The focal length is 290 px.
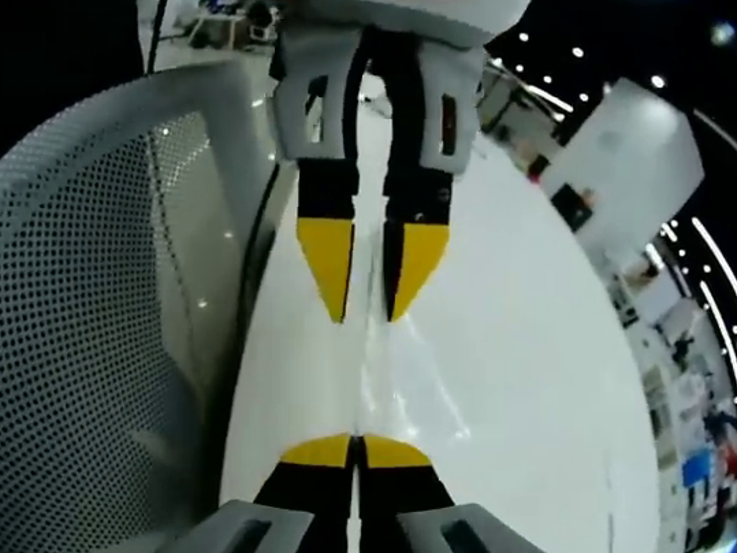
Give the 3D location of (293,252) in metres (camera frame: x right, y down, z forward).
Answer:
(-0.068, -0.022, 0.258)

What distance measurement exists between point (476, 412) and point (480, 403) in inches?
0.45

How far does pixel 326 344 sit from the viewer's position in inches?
8.15

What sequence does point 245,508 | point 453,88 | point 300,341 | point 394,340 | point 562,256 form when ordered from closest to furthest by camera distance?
point 245,508
point 453,88
point 300,341
point 394,340
point 562,256

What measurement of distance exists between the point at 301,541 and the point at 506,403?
0.791 feet

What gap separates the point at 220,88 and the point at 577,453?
0.487 meters

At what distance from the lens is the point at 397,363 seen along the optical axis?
217 mm

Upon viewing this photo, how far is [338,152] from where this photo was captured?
106 millimetres

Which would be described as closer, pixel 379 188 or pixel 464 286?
pixel 464 286

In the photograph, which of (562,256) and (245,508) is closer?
(245,508)

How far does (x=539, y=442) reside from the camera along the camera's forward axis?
0.678ft

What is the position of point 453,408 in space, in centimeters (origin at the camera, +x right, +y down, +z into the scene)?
(6.8, 10.3, 20.6)

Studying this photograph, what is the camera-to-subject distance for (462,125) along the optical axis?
0.109m

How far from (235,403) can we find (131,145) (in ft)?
0.552

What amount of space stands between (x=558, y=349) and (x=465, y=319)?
0.162m

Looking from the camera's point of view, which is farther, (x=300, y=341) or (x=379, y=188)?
(x=379, y=188)

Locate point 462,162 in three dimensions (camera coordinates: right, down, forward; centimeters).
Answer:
(4.2, -5.1, 11.7)

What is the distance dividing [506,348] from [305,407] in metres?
0.215

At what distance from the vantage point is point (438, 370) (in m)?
0.227

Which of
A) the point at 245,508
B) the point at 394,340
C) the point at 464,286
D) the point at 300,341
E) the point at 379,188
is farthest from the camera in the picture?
the point at 379,188

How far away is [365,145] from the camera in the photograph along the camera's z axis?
520 millimetres

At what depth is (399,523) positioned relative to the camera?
48 mm

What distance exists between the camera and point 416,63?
0.097 metres
